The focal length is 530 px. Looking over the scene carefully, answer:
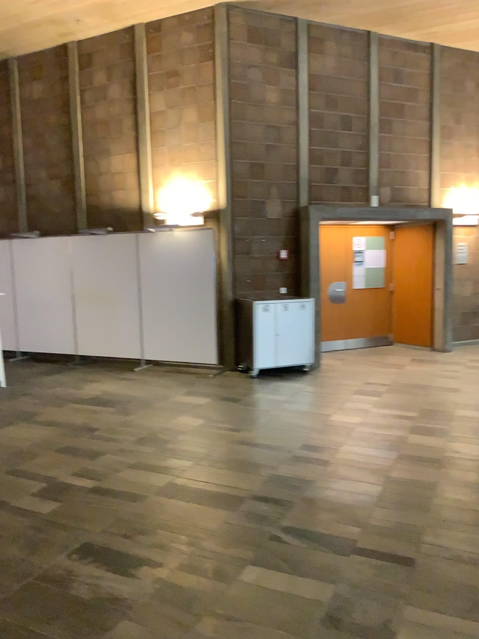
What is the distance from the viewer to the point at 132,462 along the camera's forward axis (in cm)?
403

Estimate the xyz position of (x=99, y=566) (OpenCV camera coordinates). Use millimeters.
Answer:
(-699, 1236, 2650)

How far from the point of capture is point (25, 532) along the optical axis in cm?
302

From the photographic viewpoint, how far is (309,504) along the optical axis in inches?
129

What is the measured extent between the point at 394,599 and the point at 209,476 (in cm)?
164

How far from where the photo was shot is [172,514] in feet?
10.4

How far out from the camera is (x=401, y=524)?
3000 millimetres

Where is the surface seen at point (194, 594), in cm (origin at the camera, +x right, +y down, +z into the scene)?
(-21, 125, 241)

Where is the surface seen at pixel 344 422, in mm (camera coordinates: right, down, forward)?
(950, 953, 4883)

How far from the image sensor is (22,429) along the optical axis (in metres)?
4.90

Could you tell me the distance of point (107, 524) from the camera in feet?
10.1

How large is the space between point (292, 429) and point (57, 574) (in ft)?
8.27

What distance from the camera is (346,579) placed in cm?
250

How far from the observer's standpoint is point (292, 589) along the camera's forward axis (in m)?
2.44

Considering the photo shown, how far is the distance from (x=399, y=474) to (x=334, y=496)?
596 mm
